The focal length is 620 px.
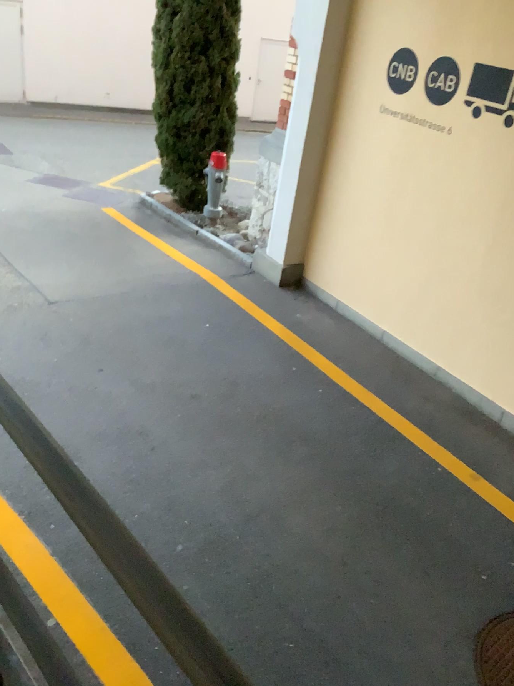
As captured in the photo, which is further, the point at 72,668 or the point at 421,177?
the point at 421,177

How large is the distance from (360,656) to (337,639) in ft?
0.38

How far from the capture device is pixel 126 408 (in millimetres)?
3902

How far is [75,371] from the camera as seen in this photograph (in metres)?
4.20

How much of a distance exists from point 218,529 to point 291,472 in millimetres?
662

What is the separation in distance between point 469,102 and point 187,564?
3504 millimetres

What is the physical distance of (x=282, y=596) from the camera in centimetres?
285

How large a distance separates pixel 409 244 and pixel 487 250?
2.36 ft

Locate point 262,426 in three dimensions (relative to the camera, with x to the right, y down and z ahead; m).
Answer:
(0.03, 0.54, 3.98)

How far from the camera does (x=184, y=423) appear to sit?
3.88 metres

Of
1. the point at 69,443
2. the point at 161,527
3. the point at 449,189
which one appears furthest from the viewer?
the point at 449,189

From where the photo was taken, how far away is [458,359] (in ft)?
15.4

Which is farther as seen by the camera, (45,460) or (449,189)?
(449,189)

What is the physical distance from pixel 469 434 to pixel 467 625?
1587 mm

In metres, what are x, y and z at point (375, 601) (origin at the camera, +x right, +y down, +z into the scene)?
(0.55, 1.22, 2.90)

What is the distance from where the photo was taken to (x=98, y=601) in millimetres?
2578

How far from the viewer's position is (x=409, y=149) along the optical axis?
4.81 metres

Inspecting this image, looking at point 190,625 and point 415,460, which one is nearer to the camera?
point 190,625

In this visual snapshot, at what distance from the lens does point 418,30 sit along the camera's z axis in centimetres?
459

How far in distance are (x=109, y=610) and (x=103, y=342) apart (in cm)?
235

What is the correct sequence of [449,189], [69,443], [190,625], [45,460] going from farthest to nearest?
[449,189] → [69,443] → [45,460] → [190,625]

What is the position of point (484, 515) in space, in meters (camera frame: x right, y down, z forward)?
(1.31, 0.99, 3.54)

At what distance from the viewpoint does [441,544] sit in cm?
329
